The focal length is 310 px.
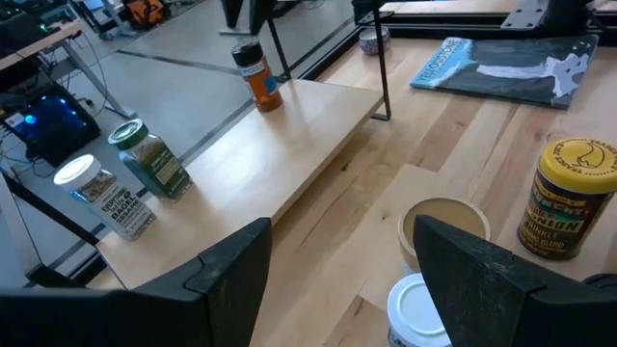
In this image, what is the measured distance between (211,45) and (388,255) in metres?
4.171

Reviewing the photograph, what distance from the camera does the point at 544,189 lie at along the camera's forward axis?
236mm

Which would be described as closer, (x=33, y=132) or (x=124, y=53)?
(x=33, y=132)

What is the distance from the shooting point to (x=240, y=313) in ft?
0.252

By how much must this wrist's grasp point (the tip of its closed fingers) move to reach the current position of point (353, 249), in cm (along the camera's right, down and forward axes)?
(3.8, 6.2, 24.1)

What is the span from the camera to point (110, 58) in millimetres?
4648

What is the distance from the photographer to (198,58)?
371.9 cm

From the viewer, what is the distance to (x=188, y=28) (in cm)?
467.2

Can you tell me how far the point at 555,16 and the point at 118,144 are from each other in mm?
649

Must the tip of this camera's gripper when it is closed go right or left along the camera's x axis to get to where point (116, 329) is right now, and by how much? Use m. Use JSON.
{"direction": "left", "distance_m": 0.033}

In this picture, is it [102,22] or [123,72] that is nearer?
[123,72]

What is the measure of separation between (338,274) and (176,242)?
0.194 metres

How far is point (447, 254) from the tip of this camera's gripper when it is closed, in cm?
3.8

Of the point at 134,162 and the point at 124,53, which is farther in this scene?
the point at 124,53

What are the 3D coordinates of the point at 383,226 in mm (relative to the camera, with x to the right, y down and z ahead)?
(84, 57, 360)

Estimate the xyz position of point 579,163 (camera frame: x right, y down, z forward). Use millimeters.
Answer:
(190, -9, 218)

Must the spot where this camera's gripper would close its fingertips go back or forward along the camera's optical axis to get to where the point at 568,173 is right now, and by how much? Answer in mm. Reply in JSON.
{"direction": "forward", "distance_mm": 106}

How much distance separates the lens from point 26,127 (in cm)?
249.7

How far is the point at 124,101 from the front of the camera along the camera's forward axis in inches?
134.21

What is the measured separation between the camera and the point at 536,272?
64 mm

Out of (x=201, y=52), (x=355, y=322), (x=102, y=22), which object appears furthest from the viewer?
(x=102, y=22)

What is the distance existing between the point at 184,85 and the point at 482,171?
133.96 inches

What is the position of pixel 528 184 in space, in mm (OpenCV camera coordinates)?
(241, 9, 342)

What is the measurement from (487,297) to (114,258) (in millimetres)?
425

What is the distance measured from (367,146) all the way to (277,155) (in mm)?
134

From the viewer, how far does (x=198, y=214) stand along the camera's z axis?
39.2 cm

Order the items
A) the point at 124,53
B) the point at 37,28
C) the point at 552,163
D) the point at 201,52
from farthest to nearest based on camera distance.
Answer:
1. the point at 124,53
2. the point at 201,52
3. the point at 37,28
4. the point at 552,163
